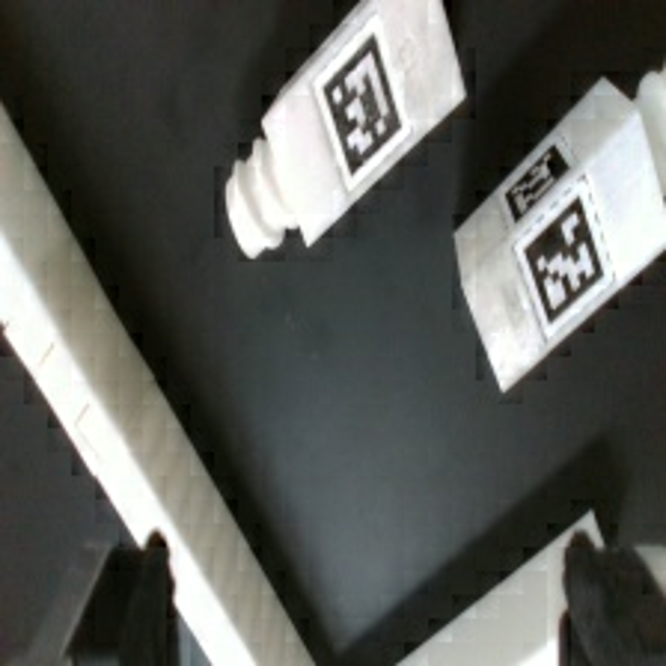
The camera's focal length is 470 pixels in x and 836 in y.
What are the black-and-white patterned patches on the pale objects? Square fiducial marker tags
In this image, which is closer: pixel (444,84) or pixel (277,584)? Pixel (444,84).
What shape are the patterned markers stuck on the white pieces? The markers are square.
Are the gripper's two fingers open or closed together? Open, spread wide apart
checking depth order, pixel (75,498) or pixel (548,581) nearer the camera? Pixel (548,581).
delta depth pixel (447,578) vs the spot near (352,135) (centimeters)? 8.1 cm.
